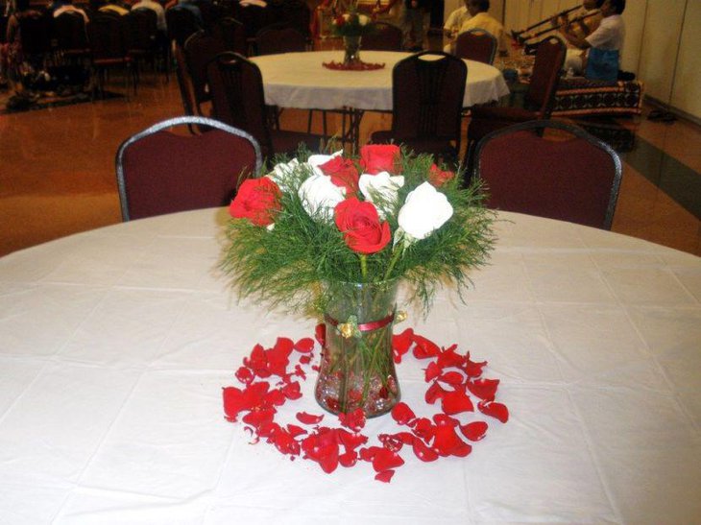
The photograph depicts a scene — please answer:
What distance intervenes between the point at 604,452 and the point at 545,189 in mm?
1287

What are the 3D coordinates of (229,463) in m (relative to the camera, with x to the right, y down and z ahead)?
(-0.18, 0.30, 1.03)

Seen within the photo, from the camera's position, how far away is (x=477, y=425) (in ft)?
3.56

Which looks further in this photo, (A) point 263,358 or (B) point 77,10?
(B) point 77,10

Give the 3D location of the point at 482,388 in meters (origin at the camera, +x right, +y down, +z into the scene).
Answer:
(0.23, 0.21, 1.18)

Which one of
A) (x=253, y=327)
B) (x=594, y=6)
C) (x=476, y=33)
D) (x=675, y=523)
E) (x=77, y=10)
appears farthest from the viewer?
(x=77, y=10)

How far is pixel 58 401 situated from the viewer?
117cm

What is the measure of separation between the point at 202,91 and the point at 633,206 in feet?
9.58

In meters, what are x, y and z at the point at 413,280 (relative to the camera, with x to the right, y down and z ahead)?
(0.09, 0.03, 1.03)

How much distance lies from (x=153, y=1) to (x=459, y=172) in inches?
425

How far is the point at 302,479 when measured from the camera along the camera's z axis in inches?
39.4

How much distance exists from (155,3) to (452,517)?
10.4 metres

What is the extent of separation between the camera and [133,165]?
216 centimetres

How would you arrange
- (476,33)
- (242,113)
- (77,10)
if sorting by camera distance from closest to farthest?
(242,113), (476,33), (77,10)

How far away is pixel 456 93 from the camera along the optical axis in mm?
3689

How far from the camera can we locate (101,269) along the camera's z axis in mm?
1675

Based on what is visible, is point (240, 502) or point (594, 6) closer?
point (240, 502)

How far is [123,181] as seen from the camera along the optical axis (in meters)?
2.16

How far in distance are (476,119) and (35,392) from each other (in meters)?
3.51

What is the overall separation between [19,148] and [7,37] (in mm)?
2861

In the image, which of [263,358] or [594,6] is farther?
[594,6]

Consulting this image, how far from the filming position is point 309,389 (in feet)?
3.98

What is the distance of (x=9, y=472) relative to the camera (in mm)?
1010
